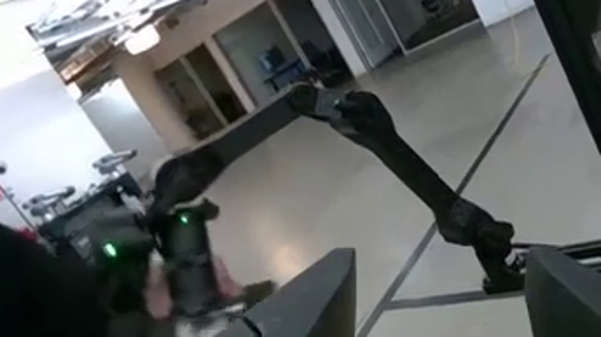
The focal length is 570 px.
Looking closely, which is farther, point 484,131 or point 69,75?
point 69,75

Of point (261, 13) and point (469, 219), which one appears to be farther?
point (261, 13)

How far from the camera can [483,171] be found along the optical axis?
353.8 cm

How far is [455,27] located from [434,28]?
234 mm

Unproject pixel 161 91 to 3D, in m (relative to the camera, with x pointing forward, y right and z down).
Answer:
(6.526, -1.491, -0.845)

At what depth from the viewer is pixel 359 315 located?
281.7 cm

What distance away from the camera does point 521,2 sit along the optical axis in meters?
5.652

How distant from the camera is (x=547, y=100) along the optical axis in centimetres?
407.2

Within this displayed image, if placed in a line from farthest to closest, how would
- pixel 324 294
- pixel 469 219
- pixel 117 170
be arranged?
pixel 117 170 > pixel 469 219 > pixel 324 294

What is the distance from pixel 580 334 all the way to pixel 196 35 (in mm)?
6602

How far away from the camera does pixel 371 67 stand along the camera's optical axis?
643.9cm

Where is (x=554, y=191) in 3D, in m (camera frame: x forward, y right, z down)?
(2.822, 1.343, 0.120)

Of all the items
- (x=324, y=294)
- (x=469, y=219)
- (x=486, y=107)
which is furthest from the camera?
(x=486, y=107)

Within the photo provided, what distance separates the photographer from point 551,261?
91 millimetres

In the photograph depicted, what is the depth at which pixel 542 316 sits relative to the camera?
9.0 cm

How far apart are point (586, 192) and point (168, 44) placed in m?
4.942

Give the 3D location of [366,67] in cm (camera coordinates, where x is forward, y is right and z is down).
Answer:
(641.1, 76.5, -115.2)

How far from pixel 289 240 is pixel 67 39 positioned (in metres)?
3.200

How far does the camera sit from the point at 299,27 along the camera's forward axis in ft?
20.817

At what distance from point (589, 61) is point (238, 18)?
599.5 centimetres

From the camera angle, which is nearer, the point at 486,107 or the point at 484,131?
the point at 484,131

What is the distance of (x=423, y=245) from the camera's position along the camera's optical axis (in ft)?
10.249

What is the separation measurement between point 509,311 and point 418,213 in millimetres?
1365
